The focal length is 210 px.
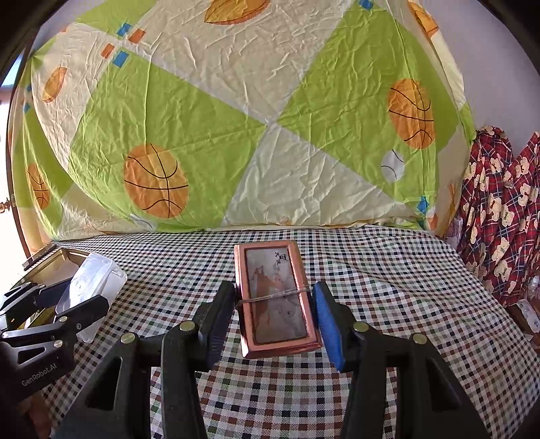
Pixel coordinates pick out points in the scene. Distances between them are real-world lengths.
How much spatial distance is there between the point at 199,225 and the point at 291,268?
32.9 centimetres

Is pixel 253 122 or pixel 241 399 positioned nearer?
pixel 241 399

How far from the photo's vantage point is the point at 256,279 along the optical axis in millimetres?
117

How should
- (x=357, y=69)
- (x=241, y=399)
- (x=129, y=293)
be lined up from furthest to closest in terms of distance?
(x=357, y=69), (x=129, y=293), (x=241, y=399)

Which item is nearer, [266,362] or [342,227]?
[266,362]

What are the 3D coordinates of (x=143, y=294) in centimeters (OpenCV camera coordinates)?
(-18.6, 8.9, 24.7)

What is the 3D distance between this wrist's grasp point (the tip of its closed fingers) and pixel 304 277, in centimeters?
2.2

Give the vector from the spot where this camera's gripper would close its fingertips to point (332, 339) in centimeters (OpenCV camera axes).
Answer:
(2.4, 0.9, -5.2)

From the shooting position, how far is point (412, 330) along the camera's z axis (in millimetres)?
172

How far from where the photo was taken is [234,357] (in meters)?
0.169

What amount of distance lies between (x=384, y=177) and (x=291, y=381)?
38.8 cm

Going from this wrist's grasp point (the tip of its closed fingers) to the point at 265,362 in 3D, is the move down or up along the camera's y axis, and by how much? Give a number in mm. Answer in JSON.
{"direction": "down", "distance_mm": 82}

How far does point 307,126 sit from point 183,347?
366 mm

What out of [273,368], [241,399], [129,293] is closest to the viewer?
[241,399]

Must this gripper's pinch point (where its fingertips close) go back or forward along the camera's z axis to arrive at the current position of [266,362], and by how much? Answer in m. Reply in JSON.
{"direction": "forward", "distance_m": 0.034}

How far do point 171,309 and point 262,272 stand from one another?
0.175 meters

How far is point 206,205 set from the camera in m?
0.382

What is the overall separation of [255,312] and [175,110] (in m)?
0.375

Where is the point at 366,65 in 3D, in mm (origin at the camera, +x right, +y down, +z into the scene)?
(184, -330, 277)

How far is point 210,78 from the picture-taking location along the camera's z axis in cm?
28.7

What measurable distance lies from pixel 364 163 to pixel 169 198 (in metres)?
0.386

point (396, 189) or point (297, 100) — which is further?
point (396, 189)

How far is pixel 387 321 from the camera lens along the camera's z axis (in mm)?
192

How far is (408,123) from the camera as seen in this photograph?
0.316 metres

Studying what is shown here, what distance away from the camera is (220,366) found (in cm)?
15.8

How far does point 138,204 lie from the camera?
14.64 inches

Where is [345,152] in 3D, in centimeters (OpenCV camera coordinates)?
(13.5, -14.9, 35.0)
